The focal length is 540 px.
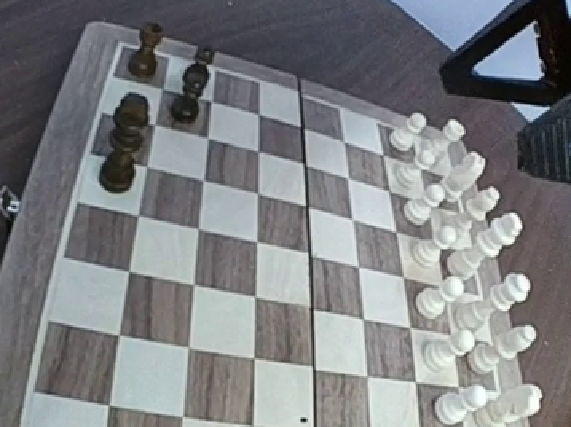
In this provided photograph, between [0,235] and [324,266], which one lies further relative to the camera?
[324,266]

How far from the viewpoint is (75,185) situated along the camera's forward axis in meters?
0.240

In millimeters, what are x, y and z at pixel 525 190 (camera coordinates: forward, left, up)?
(459, -220, 22)

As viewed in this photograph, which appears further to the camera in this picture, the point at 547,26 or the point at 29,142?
the point at 29,142

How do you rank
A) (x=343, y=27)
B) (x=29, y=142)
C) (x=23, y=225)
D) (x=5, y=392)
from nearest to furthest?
(x=5, y=392) → (x=23, y=225) → (x=29, y=142) → (x=343, y=27)

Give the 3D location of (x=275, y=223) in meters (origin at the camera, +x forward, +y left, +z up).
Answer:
(0.276, 0.005, -0.005)

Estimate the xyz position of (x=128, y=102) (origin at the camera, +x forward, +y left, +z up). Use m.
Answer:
(0.210, 0.064, 0.046)

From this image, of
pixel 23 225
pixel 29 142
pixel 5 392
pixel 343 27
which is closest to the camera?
pixel 5 392

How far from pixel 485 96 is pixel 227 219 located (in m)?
0.140

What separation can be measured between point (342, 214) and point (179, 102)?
10.9 centimetres

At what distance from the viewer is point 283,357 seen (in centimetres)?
23.4

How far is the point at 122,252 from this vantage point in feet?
0.756

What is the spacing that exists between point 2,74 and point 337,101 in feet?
0.720

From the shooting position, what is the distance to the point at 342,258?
11.10 inches

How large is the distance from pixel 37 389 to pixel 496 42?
0.809 ft

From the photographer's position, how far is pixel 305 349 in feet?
0.791

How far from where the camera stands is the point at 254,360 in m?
0.227

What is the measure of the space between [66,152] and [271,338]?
13.4 cm

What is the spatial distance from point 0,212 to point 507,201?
38.5 centimetres

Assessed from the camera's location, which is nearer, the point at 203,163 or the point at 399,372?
the point at 399,372

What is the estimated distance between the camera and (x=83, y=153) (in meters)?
0.252

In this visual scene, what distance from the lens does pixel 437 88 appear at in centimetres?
49.3

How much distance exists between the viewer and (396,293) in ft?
0.933
